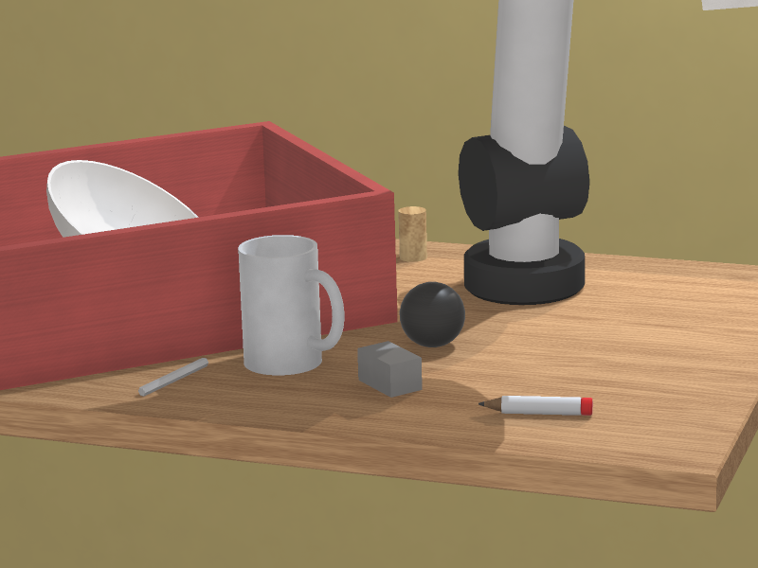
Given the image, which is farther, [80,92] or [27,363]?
[80,92]

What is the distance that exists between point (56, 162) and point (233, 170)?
181 mm

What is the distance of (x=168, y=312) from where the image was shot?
1968 mm

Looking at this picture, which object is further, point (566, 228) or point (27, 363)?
point (566, 228)

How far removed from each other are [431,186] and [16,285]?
77.3 cm

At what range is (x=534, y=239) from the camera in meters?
2.099

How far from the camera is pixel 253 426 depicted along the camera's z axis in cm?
182.9

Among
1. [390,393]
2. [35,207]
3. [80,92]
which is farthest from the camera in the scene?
[80,92]

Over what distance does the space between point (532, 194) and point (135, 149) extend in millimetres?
405

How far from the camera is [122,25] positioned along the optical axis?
2.648 metres

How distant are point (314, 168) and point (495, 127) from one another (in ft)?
0.615

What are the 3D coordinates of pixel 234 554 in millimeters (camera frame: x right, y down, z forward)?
(-176, 330, 2815)

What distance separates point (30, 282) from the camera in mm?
1909

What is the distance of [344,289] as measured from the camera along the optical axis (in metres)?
2.031

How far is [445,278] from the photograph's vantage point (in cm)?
217.7

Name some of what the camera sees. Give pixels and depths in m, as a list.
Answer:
- marker [541, 405]: 1.828 m
- mug [284, 305]: 1.920 m

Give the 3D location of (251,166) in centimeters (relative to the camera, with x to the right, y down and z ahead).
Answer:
(-12.6, -11.6, 227.8)

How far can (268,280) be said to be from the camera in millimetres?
1914
